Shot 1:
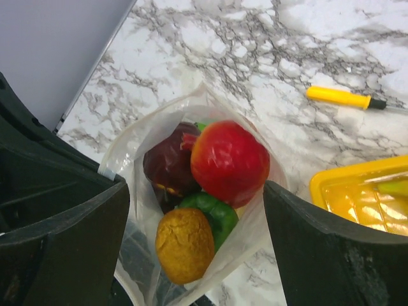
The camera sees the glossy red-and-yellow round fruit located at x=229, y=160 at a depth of 8.2 inches.
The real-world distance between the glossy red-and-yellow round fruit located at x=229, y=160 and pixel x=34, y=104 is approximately 21.5 inches.
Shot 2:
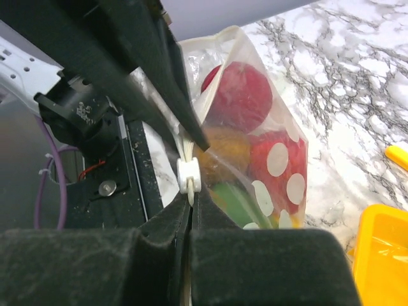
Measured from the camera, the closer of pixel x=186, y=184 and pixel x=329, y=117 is pixel x=186, y=184.
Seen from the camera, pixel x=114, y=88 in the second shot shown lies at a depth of 4.6 inches.
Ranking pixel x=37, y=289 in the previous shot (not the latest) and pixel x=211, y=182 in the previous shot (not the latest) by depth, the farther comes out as pixel x=211, y=182 in the previous shot (not the latest).
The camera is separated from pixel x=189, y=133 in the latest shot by 5.6 inches.
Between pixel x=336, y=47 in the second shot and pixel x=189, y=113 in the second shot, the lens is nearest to pixel x=189, y=113 in the second shot.
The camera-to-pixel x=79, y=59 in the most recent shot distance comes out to 4.3 inches.
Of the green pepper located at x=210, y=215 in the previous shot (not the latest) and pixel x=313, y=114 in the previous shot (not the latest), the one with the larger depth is pixel x=313, y=114 in the previous shot (not the latest).
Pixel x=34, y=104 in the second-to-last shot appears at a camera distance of 21.9 inches.
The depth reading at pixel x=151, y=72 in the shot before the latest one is 19.6 inches.
